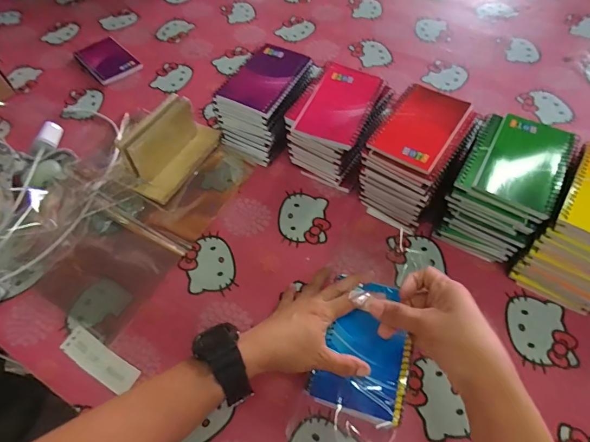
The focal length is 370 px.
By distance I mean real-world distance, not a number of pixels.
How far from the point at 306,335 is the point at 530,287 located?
0.981 ft

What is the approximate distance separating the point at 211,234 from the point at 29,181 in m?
0.289

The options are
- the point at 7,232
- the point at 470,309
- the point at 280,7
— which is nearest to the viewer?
the point at 470,309

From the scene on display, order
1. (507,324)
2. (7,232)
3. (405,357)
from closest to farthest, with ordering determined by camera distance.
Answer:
(405,357)
(507,324)
(7,232)

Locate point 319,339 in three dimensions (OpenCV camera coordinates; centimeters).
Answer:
(2.3, 11.4, 35.6)

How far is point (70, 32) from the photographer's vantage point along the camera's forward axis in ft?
2.628

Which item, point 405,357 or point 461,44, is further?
point 461,44

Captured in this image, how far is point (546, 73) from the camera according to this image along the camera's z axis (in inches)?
26.03

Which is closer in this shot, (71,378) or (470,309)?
(470,309)

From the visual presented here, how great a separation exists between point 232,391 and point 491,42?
767 millimetres

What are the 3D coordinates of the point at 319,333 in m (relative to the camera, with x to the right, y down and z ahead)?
(0.023, 0.109, 0.359)

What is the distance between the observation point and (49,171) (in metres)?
0.574

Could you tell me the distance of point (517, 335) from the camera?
43.3cm

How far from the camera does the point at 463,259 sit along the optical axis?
1.582ft

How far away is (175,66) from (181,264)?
437 mm

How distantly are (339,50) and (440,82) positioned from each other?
0.667 feet

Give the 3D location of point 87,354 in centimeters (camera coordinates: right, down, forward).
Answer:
(-25.1, 16.1, 44.7)

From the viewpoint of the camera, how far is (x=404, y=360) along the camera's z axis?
374mm

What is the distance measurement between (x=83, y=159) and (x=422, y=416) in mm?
601

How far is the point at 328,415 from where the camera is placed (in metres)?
0.400

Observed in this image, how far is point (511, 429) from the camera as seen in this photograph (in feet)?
0.795

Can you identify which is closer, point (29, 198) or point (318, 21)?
point (29, 198)

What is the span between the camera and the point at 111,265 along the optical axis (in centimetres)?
50.9
